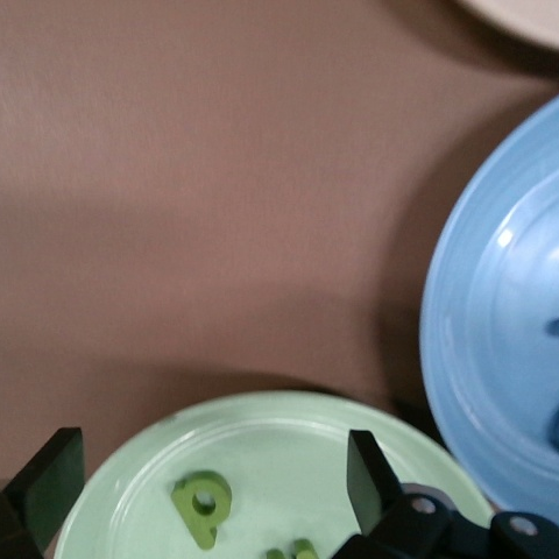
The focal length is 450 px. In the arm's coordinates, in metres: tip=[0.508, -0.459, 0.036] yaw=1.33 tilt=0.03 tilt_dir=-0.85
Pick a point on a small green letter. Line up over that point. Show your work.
Small green letter: at (202, 495)
Going straight down, the gripper lands at: (220, 421)
Error right in the picture ≈ -0.011 m
Error up in the picture ≈ -0.040 m
Picture right, in the arm's axes = (cos(yaw), sin(yaw)) = (cos(1.33), sin(1.33)) = (0.238, 0.971)
Picture up, in the arm's axes = (-sin(yaw), cos(yaw)) = (-0.971, 0.238)
Move = error right × picture right + error up × picture up = -0.011 × (0.238, 0.971) + (-0.040) × (-0.971, 0.238) = (0.036, -0.020) m
Goal = tip + move = (0.508, -0.459) + (0.036, -0.020) = (0.544, -0.479) m
Distance to move = √(0.036² + (-0.020)²) = 0.041 m
Lined up before the move (within 0.02 m)? 0.041 ≥ 0.02, so no
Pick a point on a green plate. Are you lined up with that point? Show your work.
Green plate: at (275, 443)
Going straight down, the gripper lands at: (220, 421)
Error right in the picture ≈ 0.024 m
Error up in the picture ≈ -0.014 m
Picture right, in the arm's axes = (cos(yaw), sin(yaw)) = (cos(1.33), sin(1.33)) = (0.238, 0.971)
Picture up, in the arm's axes = (-sin(yaw), cos(yaw)) = (-0.971, 0.238)
Move = error right × picture right + error up × picture up = 0.024 × (0.238, 0.971) + (-0.014) × (-0.971, 0.238) = (0.019, 0.020) m
Goal = tip + move = (0.508, -0.459) + (0.019, 0.020) = (0.527, -0.439) m
Distance to move = √(0.019² + 0.020²) = 0.028 m
Lined up (within 0.02 m)? 0.028 ≥ 0.02, so no
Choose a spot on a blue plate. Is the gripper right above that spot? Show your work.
Blue plate: at (517, 309)
Going straight down, the gripper lands at: (220, 421)
Error right in the picture ≈ 0.128 m
Error up in the picture ≈ 0.046 m
Picture right, in the arm's axes = (cos(yaw), sin(yaw)) = (cos(1.33), sin(1.33)) = (0.238, 0.971)
Picture up, in the arm's axes = (-sin(yaw), cos(yaw)) = (-0.971, 0.238)
Move = error right × picture right + error up × picture up = 0.128 × (0.238, 0.971) + 0.046 × (-0.971, 0.238) = (-0.014, 0.135) m
Goal = tip + move = (0.508, -0.459) + (-0.014, 0.135) = (0.494, -0.324) m
Distance to move = √((-0.014)² + 0.135²) = 0.136 m
Lined up (within 0.02 m)? 0.136 ≥ 0.02, so no
